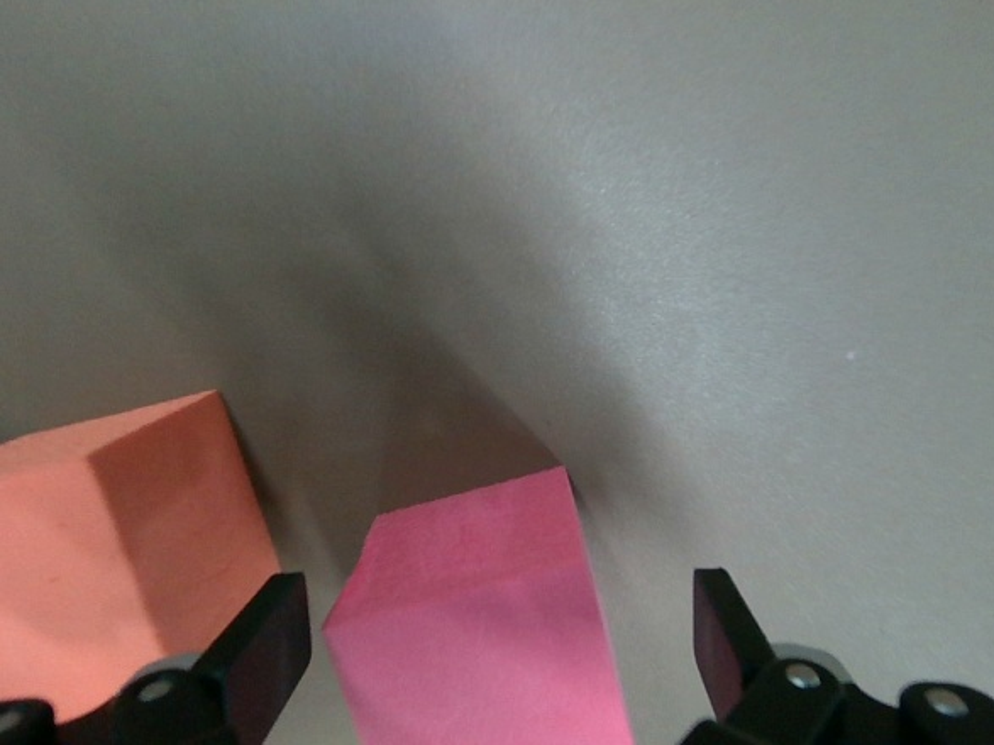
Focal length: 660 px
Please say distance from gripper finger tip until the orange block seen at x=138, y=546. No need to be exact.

It's 82 millimetres.

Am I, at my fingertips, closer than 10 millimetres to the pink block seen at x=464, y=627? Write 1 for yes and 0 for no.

0

